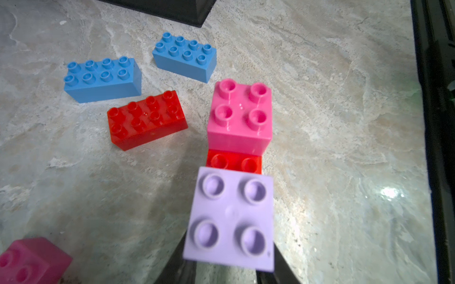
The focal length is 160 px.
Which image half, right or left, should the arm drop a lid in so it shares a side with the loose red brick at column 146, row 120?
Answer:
Left.
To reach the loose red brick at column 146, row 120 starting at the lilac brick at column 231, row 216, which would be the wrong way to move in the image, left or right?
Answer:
Right.
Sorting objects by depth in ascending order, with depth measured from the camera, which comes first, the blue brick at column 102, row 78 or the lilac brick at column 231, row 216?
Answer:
The lilac brick.
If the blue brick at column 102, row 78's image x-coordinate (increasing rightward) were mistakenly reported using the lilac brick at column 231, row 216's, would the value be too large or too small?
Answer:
Too large.
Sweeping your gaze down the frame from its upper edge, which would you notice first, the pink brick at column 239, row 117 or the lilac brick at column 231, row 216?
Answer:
The pink brick.
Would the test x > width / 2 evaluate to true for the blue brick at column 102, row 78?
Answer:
No.
